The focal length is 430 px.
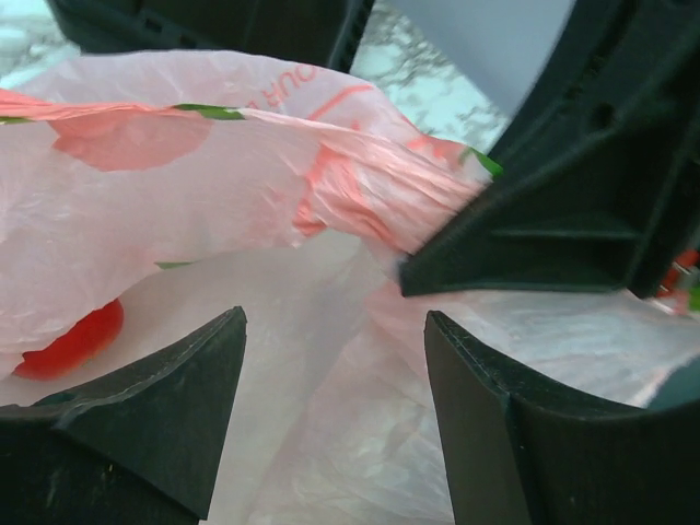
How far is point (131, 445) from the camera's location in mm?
73

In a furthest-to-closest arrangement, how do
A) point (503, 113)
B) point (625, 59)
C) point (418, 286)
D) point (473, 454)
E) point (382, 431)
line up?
1. point (503, 113)
2. point (382, 431)
3. point (418, 286)
4. point (625, 59)
5. point (473, 454)

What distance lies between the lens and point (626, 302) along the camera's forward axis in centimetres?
17.0

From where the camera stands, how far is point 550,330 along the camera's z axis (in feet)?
0.562

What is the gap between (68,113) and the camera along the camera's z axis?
0.458 ft

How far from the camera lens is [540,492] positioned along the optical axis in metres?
0.062

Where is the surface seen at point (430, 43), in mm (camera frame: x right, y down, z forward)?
(120, -349, 662)

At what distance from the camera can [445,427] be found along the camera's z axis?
0.117m

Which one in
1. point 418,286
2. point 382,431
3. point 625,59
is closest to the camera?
point 625,59

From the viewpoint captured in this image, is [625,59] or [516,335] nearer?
[625,59]

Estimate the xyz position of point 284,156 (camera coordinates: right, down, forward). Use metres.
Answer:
(-0.023, -0.038, 0.145)

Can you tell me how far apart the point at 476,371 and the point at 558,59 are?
0.109m

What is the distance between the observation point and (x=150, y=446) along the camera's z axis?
3.13 inches

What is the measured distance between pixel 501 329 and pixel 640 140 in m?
0.081

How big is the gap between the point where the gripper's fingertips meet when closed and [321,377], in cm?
22.9

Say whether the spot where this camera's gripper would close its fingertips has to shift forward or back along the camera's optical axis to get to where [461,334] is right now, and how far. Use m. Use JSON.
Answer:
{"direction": "back", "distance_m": 0.032}

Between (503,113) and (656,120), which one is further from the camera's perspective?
(503,113)

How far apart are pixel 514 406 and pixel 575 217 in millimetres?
97

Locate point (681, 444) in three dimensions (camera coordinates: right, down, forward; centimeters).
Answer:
(3.0, 1.6, 3.8)

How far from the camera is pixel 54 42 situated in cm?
39.8

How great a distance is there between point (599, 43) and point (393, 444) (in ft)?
1.074

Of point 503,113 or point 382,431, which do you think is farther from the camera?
point 503,113

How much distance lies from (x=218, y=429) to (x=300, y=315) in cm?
26.3

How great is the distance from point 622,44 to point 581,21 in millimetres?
21

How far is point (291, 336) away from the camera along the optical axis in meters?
0.370

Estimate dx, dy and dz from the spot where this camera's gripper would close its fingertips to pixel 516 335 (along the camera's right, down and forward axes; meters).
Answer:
(0.072, 0.008, 0.021)

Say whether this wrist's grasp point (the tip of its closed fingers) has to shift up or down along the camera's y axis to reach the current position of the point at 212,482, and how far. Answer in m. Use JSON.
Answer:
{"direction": "down", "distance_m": 0.040}
